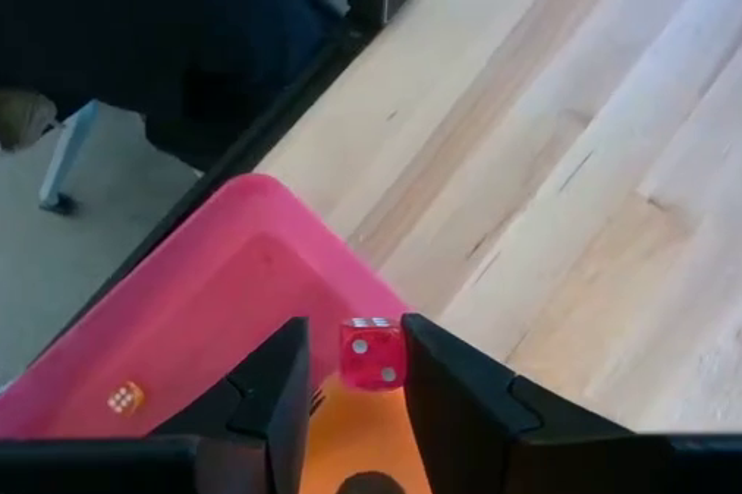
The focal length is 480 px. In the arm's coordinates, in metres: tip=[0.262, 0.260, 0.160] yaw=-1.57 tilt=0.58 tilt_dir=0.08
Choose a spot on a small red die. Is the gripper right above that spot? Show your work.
Small red die: pixel (371, 336)
Going straight down, the gripper lands at: (365, 343)
Gap right in the image ≈ 0.001 m
Gap up in the image ≈ 0.002 m
Image right, in the arm's axes = (cos(yaw), sin(yaw)) = (cos(-1.57), sin(-1.57)) = (0.001, -1.000)
Image up, in the arm's axes = (-sin(yaw), cos(yaw)) = (1.000, 0.001)
Move = gap right * image right + gap up * image up = 0.001 * (0.001, -1.000) + 0.002 * (1.000, 0.001) = (0.002, -0.001) m
Goal = tip + move = (0.262, 0.260) + (0.002, -0.001) = (0.264, 0.259) m
Distance to move = sqrt(0.002^2 + (-0.001)^2) = 0.002 m
Lined up (within 0.02 m)? 0.002 < 0.02, so yes
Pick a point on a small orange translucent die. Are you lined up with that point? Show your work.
Small orange translucent die: pixel (126, 396)
Going straight down, the gripper lands at: (365, 343)
Gap right in the image ≈ -0.125 m
Gap up in the image ≈ -0.021 m
Image right, in the arm's axes = (cos(yaw), sin(yaw)) = (cos(-1.57), sin(-1.57)) = (0.001, -1.000)
Image up, in the arm's axes = (-sin(yaw), cos(yaw)) = (1.000, 0.001)
Move = gap right * image right + gap up * image up = -0.125 * (0.001, -1.000) + (-0.021) * (1.000, 0.001) = (-0.021, 0.125) m
Goal = tip + move = (0.262, 0.260) + (-0.021, 0.125) = (0.241, 0.385) m
Distance to move = sqrt((-0.021)^2 + 0.125^2) = 0.127 m
Lined up (within 0.02 m)? 0.127 >= 0.02, so no
